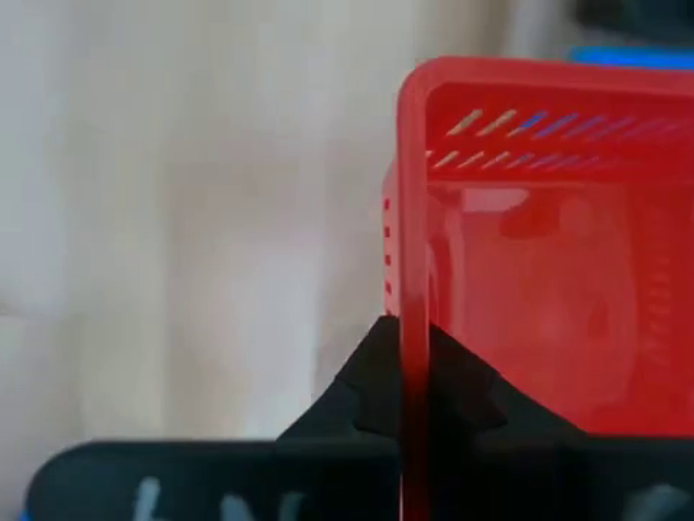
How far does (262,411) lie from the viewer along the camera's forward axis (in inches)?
10.56

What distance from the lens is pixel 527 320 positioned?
16.8 cm

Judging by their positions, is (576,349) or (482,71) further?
(576,349)

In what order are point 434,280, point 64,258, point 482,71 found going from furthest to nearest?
point 64,258
point 434,280
point 482,71

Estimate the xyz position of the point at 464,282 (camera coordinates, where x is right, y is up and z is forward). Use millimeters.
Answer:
(42, -8, 164)

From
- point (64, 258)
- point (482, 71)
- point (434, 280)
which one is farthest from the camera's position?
point (64, 258)

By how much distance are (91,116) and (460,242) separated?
182 mm

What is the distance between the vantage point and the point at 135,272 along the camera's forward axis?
0.769ft

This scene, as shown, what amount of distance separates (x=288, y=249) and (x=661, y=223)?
173 mm

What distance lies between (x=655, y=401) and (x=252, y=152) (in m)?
0.212

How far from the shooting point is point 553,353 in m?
0.170

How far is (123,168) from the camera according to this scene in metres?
0.226

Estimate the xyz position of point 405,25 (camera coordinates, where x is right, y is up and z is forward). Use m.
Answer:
(0.032, 0.130, 0.254)

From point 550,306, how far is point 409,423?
114 mm

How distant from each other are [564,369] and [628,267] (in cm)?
4.6

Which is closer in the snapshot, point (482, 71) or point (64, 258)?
point (482, 71)

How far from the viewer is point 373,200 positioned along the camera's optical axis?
0.267 m

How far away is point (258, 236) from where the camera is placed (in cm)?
25.0

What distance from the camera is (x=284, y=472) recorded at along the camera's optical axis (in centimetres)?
3.2

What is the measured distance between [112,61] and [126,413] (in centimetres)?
17.9

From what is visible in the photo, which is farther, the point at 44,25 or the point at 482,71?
the point at 44,25

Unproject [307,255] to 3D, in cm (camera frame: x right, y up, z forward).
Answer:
(-2.2, 0.3, 26.0)

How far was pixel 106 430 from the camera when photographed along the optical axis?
9.62 inches
